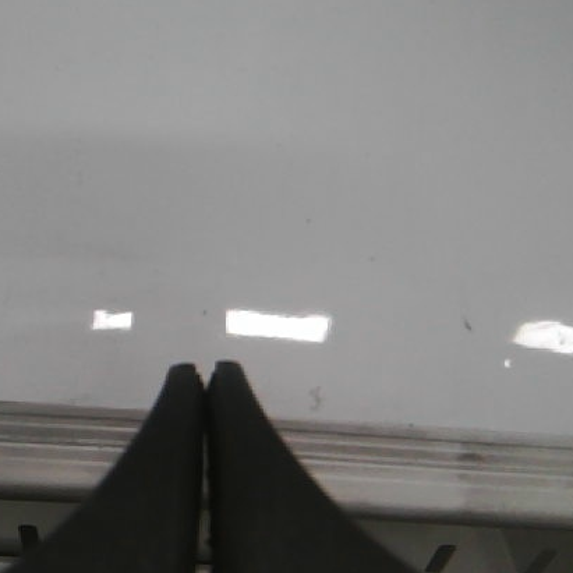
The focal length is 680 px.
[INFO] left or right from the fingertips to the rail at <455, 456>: right
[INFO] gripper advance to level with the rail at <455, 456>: 3.4 centimetres
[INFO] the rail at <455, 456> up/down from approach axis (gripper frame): 3.7 centimetres down
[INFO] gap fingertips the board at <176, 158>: 6.9 centimetres
